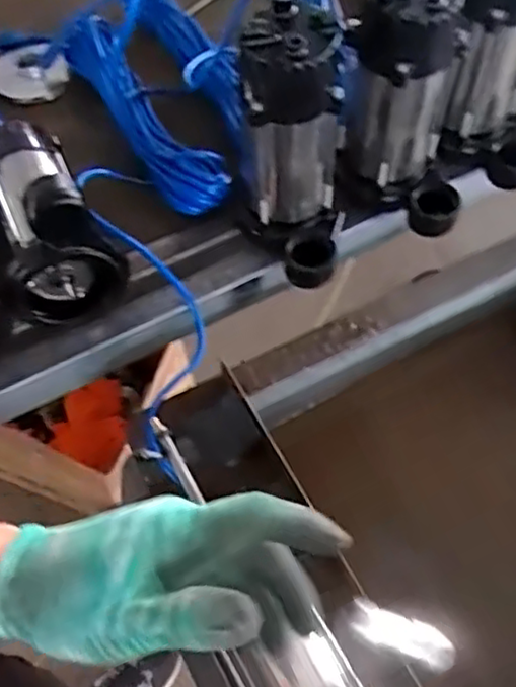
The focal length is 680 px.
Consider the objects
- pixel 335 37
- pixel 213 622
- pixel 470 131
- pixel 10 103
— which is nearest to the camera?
pixel 213 622

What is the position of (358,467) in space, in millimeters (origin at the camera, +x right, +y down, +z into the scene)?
(133, 166, 891)

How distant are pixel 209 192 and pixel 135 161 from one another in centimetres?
20.0

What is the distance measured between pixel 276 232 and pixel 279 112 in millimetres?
156

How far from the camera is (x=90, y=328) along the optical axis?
743 millimetres

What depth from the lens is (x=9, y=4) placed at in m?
1.256

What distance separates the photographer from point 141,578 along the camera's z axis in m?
0.307

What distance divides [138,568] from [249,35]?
18.91 inches

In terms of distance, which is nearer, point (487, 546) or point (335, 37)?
point (335, 37)

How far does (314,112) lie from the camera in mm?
646

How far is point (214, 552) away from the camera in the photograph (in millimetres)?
319

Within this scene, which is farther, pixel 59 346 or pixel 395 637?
pixel 59 346

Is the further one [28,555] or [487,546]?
[487,546]

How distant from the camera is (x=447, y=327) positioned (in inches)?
31.87

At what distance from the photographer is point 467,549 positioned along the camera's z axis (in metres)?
0.852

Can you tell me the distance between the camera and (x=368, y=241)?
0.835 metres

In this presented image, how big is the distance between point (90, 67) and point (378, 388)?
58.0 cm

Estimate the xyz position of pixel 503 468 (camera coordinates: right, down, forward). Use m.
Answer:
(0.309, 0.160, 0.853)

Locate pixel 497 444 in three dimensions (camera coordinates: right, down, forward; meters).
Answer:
(0.302, 0.129, 0.856)

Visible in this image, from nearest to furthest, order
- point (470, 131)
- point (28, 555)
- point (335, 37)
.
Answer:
point (28, 555), point (335, 37), point (470, 131)

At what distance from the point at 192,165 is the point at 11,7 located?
0.730m

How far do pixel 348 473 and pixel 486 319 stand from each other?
0.262m

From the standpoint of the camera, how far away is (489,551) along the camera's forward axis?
0.842 meters
